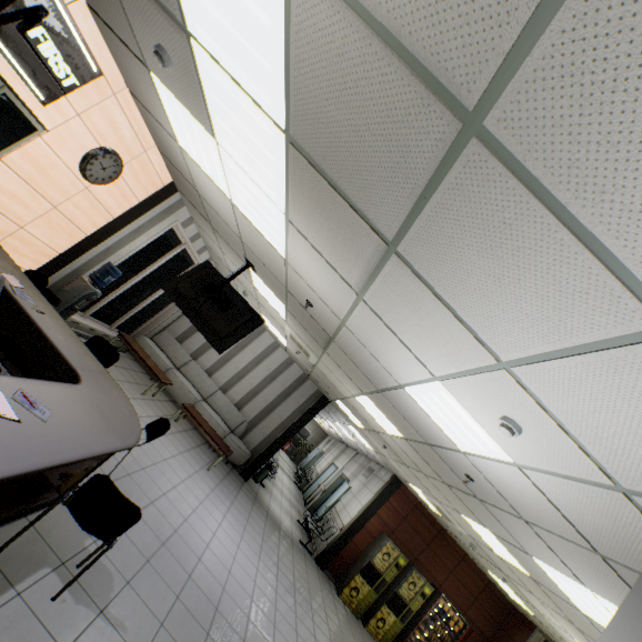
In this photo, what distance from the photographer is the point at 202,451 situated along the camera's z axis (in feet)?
28.6

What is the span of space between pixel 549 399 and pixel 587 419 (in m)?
0.20

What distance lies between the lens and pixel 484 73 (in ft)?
3.74

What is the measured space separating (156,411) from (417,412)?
6.23 metres

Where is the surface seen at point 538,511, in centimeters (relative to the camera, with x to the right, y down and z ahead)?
(211, 186, 330)

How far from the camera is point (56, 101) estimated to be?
4.23 metres

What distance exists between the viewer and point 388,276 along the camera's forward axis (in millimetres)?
2533

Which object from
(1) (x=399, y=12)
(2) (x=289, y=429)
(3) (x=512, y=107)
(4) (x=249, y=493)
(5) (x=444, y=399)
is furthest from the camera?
(2) (x=289, y=429)

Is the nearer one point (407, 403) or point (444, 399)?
point (444, 399)

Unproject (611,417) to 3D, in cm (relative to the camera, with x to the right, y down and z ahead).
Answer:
(144, 48, 168)

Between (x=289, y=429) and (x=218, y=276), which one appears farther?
(x=289, y=429)

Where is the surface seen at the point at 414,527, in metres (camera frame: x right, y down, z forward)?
(2.77, 6.08, 10.14)

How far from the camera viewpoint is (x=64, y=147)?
469 cm

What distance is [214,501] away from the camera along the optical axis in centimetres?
683

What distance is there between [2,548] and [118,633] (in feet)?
3.71

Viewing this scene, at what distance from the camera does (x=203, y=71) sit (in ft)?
8.80

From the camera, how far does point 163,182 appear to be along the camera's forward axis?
6.34 meters

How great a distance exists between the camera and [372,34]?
4.51ft

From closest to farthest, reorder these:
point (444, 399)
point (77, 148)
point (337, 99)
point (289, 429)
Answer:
point (337, 99) → point (444, 399) → point (77, 148) → point (289, 429)

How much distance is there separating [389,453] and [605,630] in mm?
6469

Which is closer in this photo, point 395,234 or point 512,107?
point 512,107

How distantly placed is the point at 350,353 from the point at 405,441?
87.1 inches

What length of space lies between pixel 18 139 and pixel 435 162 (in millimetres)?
4261
